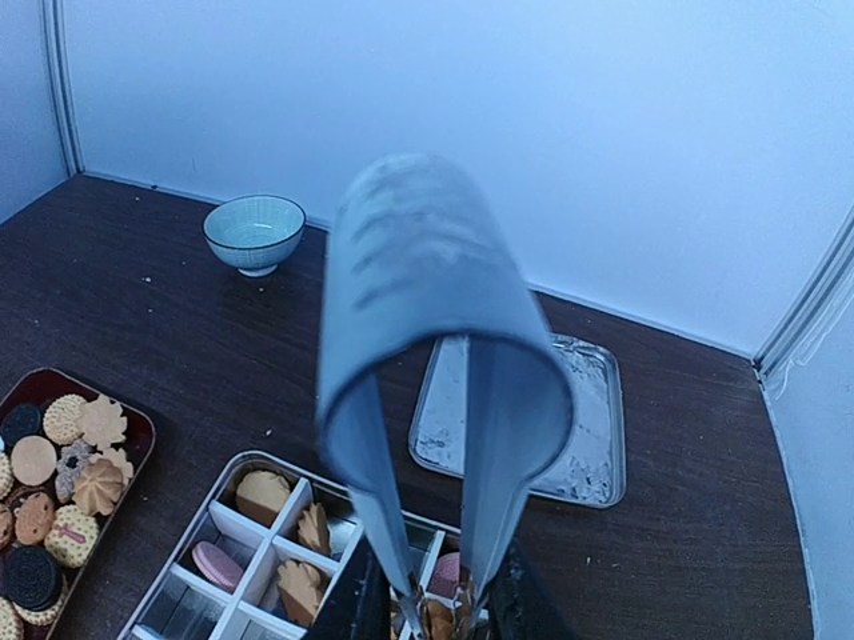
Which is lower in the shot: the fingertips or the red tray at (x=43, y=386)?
the fingertips
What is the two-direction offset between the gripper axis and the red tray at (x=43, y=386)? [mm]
350 to the left and 88 down
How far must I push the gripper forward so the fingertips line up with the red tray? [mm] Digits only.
182
